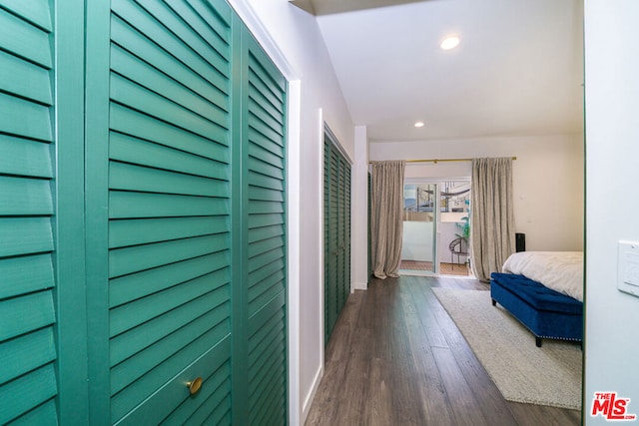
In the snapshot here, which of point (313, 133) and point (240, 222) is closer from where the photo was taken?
point (240, 222)

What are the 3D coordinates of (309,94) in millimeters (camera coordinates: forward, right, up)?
(1638, -66, 751)

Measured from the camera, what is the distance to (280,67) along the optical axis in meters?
1.26

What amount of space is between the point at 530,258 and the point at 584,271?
2835 millimetres

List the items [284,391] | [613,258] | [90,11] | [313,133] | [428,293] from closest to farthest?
[90,11]
[613,258]
[284,391]
[313,133]
[428,293]

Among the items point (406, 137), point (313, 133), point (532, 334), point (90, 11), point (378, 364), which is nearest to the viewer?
point (90, 11)

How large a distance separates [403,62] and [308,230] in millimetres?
1894

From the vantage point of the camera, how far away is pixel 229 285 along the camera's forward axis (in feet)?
2.83

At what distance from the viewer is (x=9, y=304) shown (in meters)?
0.35

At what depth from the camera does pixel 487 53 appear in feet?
7.37

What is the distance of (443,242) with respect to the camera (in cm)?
608

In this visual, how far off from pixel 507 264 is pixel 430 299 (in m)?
1.14

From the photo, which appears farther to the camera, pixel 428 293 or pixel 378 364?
pixel 428 293

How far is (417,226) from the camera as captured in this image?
17.6ft

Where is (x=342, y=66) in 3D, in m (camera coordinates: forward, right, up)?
(2.49, 0.23, 1.41)

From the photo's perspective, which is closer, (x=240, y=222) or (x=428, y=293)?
(x=240, y=222)

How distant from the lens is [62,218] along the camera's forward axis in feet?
1.34

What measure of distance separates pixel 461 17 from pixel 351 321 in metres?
2.96

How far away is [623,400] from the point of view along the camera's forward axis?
75 cm

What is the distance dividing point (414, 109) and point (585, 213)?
9.81 ft

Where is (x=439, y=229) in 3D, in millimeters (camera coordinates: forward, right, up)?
(5090, 2363, -333)

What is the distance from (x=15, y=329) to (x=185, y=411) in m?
0.48

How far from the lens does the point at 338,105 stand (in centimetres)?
285
